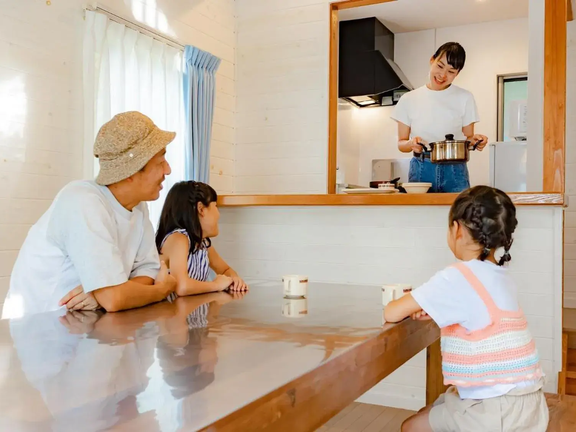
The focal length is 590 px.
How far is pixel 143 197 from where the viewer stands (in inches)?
73.0

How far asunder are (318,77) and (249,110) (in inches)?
24.7

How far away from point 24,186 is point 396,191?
189 centimetres

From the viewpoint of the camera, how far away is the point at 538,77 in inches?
130

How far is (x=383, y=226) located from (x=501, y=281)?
64.1 inches

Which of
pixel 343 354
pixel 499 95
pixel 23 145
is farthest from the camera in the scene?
pixel 499 95

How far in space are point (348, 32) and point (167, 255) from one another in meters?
4.35

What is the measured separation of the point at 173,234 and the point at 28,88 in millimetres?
1282

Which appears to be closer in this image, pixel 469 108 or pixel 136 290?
pixel 136 290

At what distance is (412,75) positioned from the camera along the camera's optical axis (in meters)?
6.42

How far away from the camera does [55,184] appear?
2997mm

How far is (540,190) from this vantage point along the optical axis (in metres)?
3.43

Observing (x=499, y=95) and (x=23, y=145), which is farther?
(x=499, y=95)

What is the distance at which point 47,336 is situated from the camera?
1.16 metres

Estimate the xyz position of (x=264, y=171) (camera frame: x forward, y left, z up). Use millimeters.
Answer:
(4696, 189, 355)

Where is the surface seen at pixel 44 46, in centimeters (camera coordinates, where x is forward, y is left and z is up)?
(294, 123, 85)

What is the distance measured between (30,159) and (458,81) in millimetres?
4691

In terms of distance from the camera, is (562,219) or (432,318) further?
(562,219)

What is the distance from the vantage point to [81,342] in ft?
3.60

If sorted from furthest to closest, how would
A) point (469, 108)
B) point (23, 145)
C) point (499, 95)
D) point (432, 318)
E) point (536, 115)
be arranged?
point (499, 95), point (469, 108), point (536, 115), point (23, 145), point (432, 318)

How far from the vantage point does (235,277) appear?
2105 millimetres

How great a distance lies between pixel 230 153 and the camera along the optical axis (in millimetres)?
4736

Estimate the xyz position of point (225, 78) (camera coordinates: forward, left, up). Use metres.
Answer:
(4.65, 0.49, 1.08)
